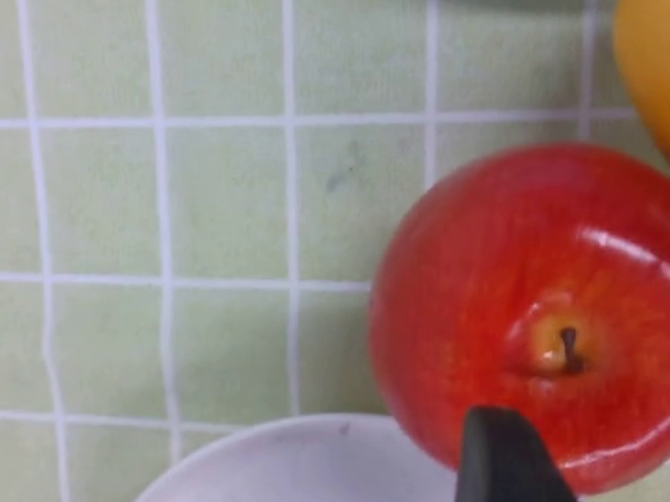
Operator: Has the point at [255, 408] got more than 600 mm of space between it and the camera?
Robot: no
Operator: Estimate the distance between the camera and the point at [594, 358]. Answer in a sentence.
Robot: The point at [594, 358] appears at a camera distance of 172 mm.
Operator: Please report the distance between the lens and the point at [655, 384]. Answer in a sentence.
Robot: Looking through the camera, the point at [655, 384] is about 170 mm away.
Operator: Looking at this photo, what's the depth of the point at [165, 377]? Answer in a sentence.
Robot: Measured from the camera, the point at [165, 377] is 268 mm away.
